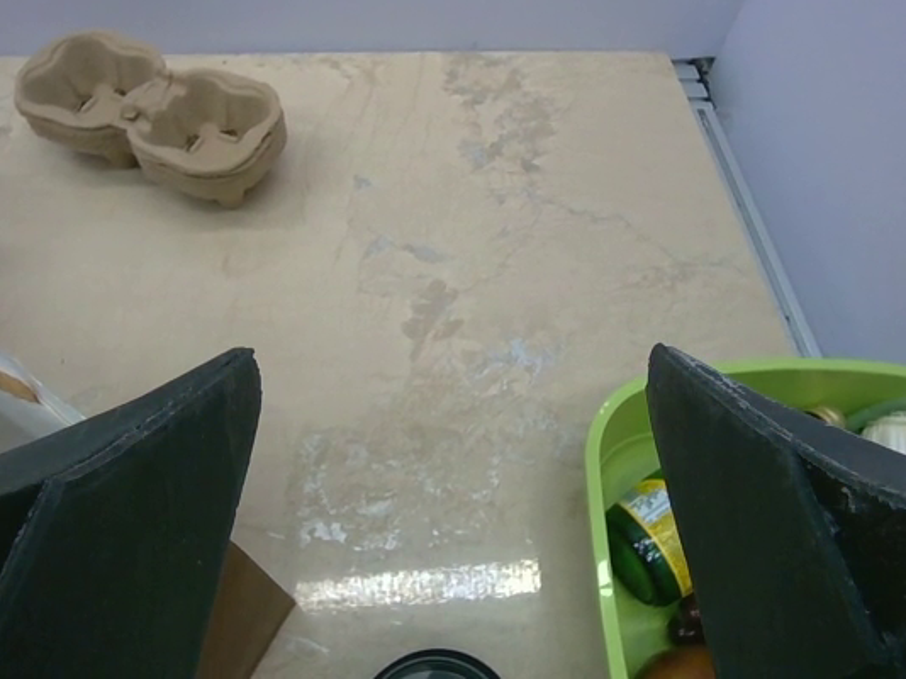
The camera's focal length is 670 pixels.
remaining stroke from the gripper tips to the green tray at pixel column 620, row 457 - 12.0cm
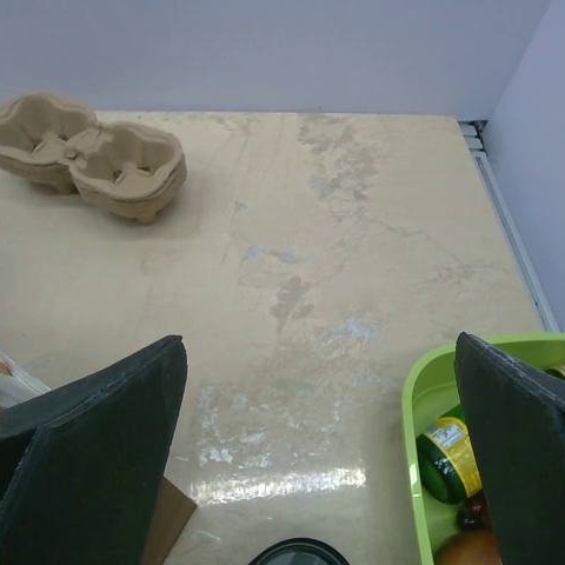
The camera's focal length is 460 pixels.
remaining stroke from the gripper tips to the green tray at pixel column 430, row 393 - 13.3cm
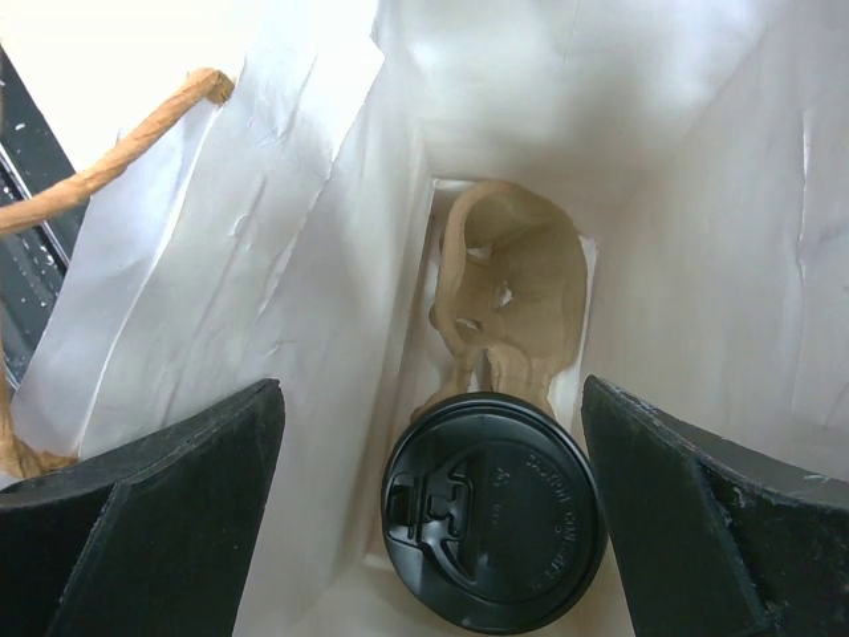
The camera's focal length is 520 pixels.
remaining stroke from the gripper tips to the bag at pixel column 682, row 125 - 10.1cm
